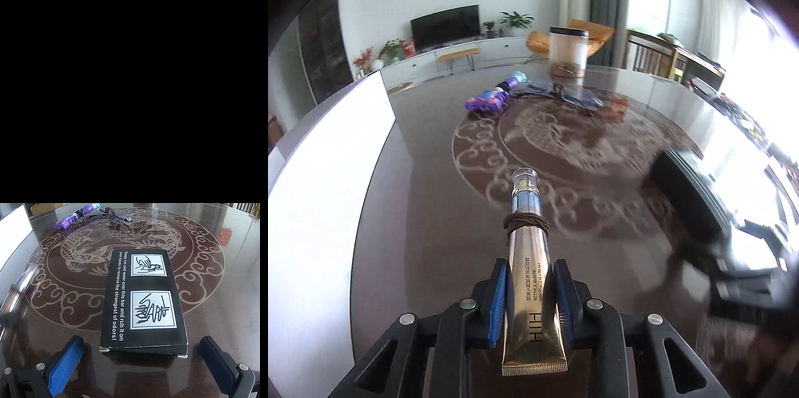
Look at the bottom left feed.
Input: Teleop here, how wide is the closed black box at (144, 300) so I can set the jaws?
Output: The closed black box at (144, 300) measures 55mm across.
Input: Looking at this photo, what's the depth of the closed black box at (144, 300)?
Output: The z-distance from the camera to the closed black box at (144, 300) is 99mm.
